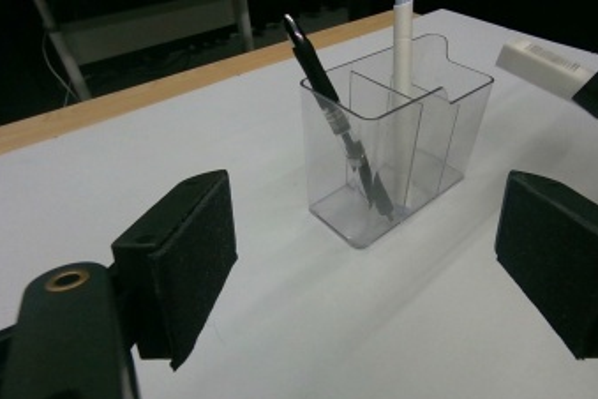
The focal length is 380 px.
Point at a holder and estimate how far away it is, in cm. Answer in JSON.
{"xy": [383, 165], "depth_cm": 22.1}
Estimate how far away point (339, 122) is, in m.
0.210
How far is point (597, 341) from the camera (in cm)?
8.0
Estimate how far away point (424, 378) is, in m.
0.200
